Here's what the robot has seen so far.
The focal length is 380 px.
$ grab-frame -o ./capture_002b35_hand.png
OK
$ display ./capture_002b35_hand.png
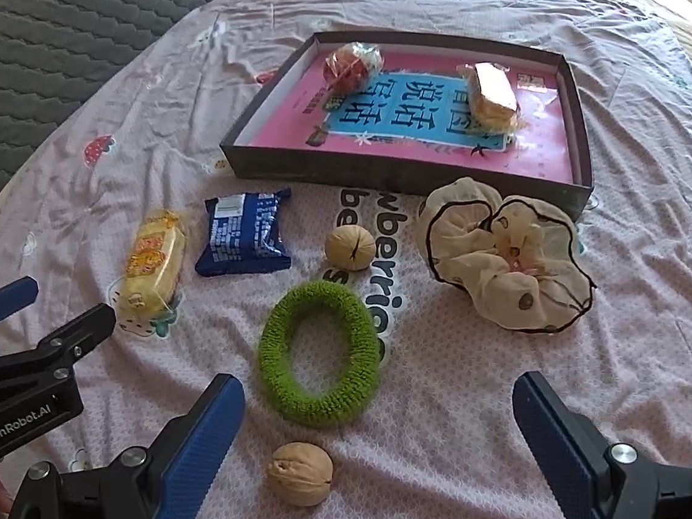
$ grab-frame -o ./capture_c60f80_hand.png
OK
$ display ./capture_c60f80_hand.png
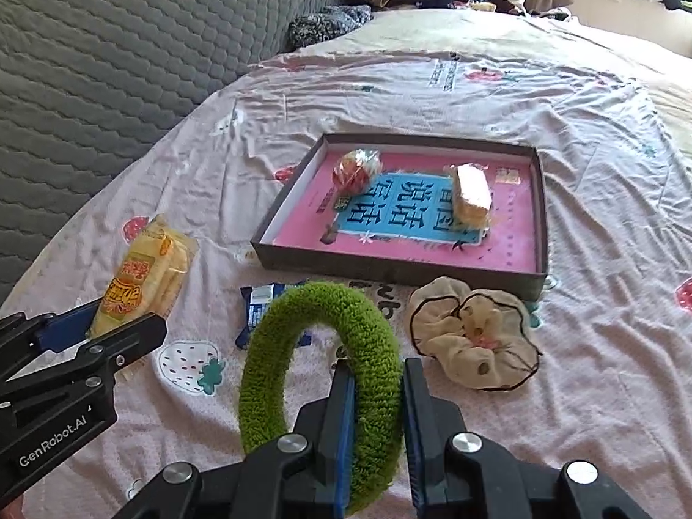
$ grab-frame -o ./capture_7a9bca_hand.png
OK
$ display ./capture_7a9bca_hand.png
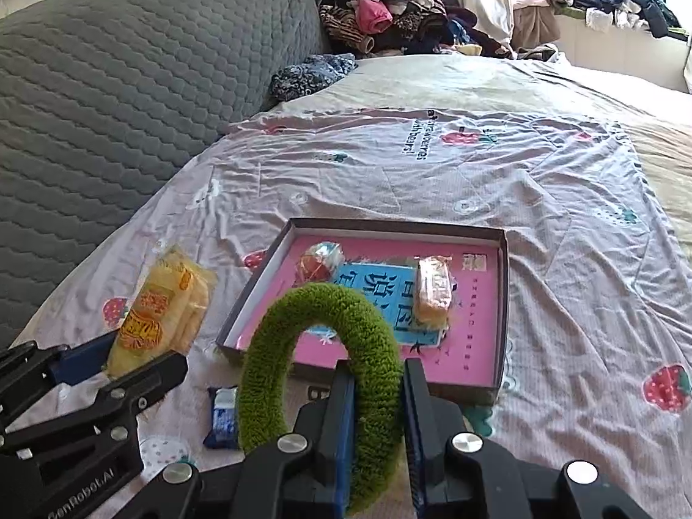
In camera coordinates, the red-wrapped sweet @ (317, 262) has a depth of 44cm.
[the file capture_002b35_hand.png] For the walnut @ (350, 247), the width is 3cm.
